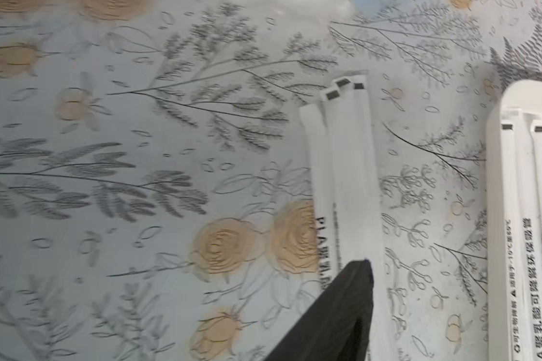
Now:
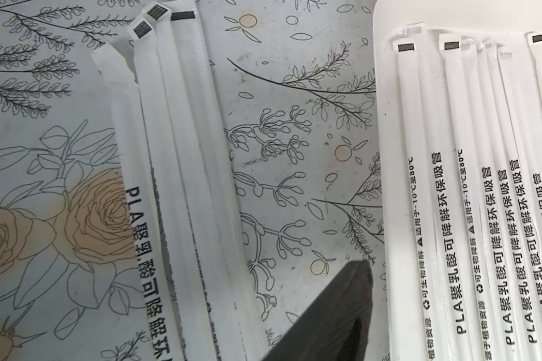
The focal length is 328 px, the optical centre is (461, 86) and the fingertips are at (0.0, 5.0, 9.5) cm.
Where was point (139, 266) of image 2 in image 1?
[321, 279]
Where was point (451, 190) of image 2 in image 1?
[538, 252]
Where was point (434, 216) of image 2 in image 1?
[524, 272]
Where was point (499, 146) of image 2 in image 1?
out of view
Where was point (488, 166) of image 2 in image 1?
out of view
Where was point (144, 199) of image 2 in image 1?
[327, 227]
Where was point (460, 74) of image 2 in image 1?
out of view
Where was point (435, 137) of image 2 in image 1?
[526, 205]
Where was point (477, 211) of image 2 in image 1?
out of view
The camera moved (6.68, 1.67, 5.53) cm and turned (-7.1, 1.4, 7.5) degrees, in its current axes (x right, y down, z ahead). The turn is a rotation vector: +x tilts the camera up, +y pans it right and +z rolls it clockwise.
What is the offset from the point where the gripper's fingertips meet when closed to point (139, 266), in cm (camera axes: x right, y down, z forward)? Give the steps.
Match in image 1: (321, 279)
Lens distortion: small
Without the rotation = (321, 279) rotated by (7.1, -1.4, -7.5) degrees = (343, 245)
Disparity in x = 343 - 139 = 204 px
Pixels from centre = 343 - 461 = -118 px
Depth = (focal length * move right - pixels from centre * move ahead) / disparity = (328 * 6.68 - (-118) * 5.53) / 204 = (2191.04 - (-652.54)) / 204 = 2843.58 / 204 = 13.9 cm
Right of the camera ≈ -13.7 cm
Down from the camera ≈ 7.1 cm
From the fingertips = (right, down, depth) - fingertips = (-13.7, 7.1, 13.9) - (0.0, 5.0, 9.5) = (-13.7, 2.1, 4.4) cm
Between the fingers? no
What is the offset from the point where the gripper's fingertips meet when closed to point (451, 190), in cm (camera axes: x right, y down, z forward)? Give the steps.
Match in image 1: (538, 252)
Lens distortion: small
Without the rotation = (538, 252) rotated by (7.1, -1.4, -7.5) degrees = (543, 193)
Disparity in x = 543 - 451 = 92 px
Pixels from centre = 543 - 461 = 82 px
Depth = (focal length * move right - pixels from centre * move ahead) / disparity = (328 * 6.68 - 82 * 5.53) / 92 = (2191.04 - 453.46) / 92 = 1737.58 / 92 = 18.9 cm
Right of the camera ≈ -0.5 cm
Down from the camera ≈ 5.6 cm
From the fingertips = (right, down, depth) - fingertips = (-0.5, 5.6, 18.9) - (0.0, 5.0, 9.5) = (-0.5, 0.6, 9.4) cm
Between the fingers? no
